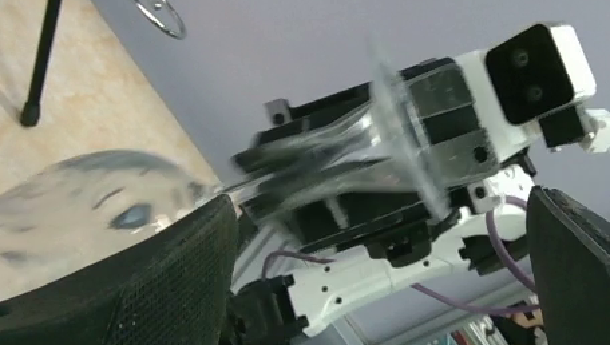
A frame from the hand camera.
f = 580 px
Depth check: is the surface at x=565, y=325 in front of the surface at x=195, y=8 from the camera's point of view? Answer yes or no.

Yes.

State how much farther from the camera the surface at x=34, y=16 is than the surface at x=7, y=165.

Just about 130 millimeters.

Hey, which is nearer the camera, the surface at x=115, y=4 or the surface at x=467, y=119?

Looks like the surface at x=467, y=119.

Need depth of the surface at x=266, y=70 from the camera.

Somewhere near 903 millimeters.

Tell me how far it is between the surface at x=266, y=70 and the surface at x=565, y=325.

819 millimeters or so.

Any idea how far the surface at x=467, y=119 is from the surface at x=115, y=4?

Approximately 758 millimeters.

